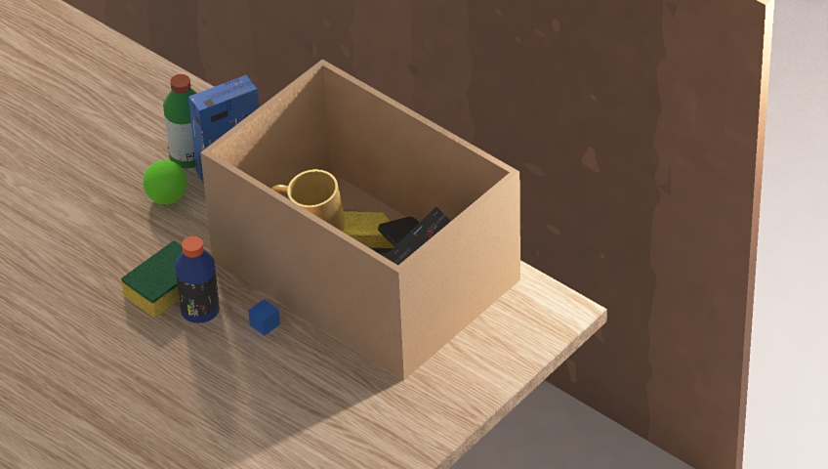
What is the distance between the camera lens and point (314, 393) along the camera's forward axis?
4.397m

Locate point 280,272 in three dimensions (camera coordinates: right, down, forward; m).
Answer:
(-0.193, 0.054, 4.475)

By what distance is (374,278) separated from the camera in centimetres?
430.8

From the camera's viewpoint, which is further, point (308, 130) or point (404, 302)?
point (308, 130)

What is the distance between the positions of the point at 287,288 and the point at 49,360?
0.359 meters

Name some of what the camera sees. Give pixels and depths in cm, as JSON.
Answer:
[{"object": "ball", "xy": [165, 182], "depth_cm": 463.3}, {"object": "bottle", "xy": [196, 282], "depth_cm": 444.3}]

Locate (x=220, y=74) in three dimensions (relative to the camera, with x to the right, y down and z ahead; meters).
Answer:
(-0.347, -0.286, 5.522)

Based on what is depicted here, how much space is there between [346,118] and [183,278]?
367 millimetres

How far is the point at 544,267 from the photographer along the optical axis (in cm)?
518.9

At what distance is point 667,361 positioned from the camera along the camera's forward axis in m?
5.106

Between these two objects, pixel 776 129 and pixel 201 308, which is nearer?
pixel 201 308

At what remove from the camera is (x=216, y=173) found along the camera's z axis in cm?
444.1

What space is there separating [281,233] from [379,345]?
213mm

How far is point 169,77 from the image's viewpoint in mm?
4884

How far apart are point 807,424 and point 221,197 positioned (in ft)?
4.318

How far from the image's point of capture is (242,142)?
4.492m

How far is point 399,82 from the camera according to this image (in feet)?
16.934

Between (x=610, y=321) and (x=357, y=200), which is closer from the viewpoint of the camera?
(x=357, y=200)
